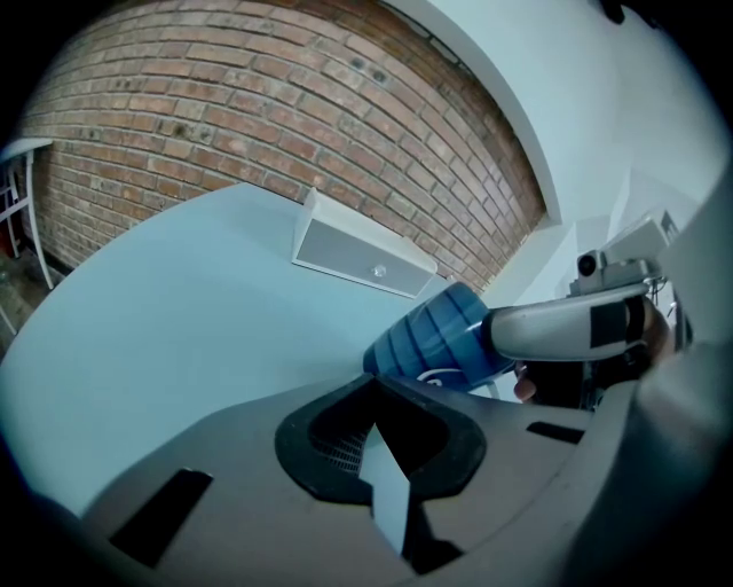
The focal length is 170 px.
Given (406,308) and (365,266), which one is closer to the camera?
(365,266)

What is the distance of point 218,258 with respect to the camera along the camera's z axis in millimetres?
145

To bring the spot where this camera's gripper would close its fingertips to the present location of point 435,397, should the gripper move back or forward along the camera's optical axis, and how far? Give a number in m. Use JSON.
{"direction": "back", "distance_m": 0.039}

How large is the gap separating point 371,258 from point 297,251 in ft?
0.335

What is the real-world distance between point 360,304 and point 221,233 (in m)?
0.204

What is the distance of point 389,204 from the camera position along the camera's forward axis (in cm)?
51.9

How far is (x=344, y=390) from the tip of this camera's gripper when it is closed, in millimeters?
34

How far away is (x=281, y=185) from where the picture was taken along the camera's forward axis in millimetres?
405

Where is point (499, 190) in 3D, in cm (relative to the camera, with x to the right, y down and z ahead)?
(54.8, -42.7, 55.9)

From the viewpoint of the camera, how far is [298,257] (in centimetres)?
20.7

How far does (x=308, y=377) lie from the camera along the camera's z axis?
0.379 feet

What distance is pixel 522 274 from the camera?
76.3 centimetres

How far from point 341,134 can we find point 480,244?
71.5 cm

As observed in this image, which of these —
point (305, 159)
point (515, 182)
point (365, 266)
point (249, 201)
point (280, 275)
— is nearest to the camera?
point (280, 275)

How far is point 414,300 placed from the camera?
1.103 ft

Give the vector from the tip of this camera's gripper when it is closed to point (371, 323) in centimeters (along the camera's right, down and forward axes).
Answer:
(-0.5, -1.5, 9.7)

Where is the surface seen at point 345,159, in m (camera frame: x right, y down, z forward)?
(-0.065, -0.368, 0.407)

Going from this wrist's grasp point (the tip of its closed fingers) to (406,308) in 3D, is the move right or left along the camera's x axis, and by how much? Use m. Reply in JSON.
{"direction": "right", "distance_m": 0.055}

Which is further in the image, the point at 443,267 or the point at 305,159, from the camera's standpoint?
the point at 443,267

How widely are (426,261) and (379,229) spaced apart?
10.5cm

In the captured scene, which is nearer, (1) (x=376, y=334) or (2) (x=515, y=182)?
(1) (x=376, y=334)

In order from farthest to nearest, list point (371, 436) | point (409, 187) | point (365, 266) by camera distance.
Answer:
point (409, 187)
point (365, 266)
point (371, 436)

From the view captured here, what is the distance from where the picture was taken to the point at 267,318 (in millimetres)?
133

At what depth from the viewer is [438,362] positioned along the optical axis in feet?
0.354

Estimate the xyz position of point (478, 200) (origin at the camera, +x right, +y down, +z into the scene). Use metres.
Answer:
(0.432, -0.367, 0.570)

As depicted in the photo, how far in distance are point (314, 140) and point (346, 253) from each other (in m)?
0.389

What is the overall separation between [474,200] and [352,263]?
634 mm
